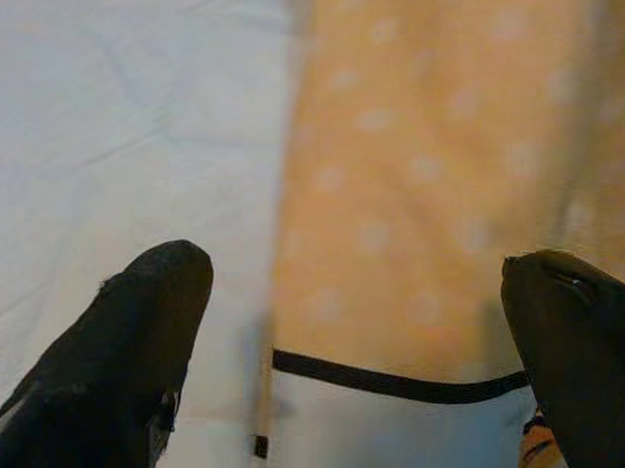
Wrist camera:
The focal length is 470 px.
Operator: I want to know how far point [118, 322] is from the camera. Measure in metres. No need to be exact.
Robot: 0.07 metres
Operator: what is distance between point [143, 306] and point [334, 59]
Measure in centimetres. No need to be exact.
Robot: 14 centimetres
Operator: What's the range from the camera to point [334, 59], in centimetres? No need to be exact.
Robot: 18 centimetres
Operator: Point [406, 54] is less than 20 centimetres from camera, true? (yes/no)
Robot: yes
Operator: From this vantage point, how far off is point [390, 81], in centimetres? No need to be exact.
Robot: 16 centimetres
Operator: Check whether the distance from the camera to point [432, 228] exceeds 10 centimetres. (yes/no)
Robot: yes
